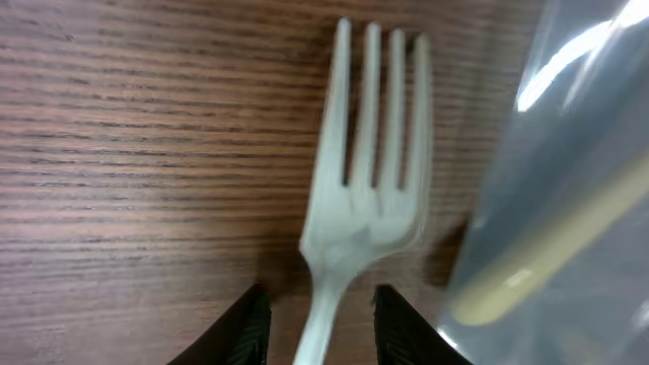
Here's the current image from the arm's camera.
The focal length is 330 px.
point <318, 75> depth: 7cm
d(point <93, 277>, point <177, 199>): 3cm
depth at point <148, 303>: 9cm
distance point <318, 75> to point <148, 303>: 8cm
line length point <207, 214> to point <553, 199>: 10cm
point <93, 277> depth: 8cm
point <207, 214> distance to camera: 8cm
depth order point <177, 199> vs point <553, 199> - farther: point <553, 199>
